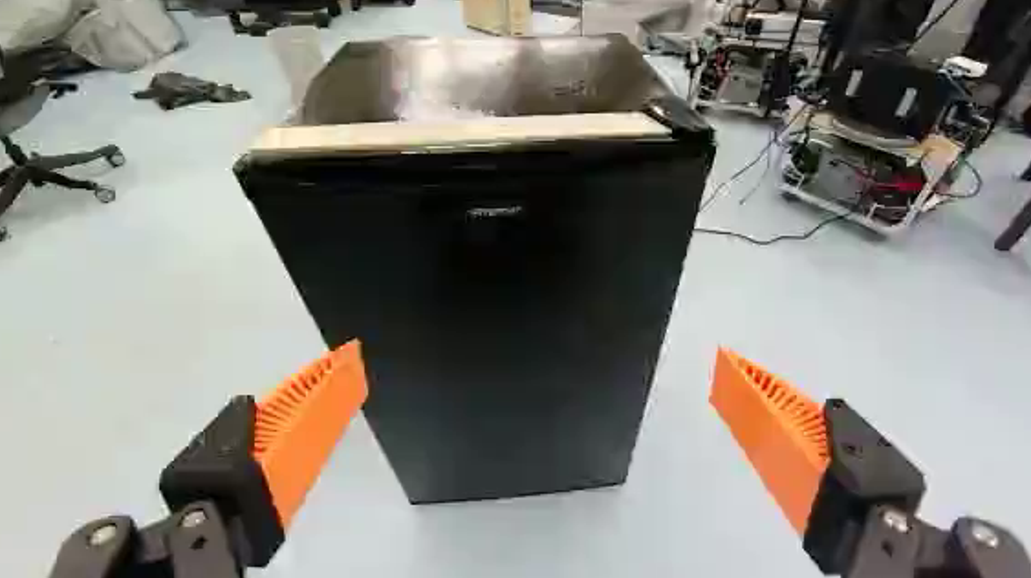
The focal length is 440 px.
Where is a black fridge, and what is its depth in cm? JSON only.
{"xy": [488, 313], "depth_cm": 57.0}
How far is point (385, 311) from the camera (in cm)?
55.4
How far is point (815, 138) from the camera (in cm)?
163.2
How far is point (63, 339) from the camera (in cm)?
129.3
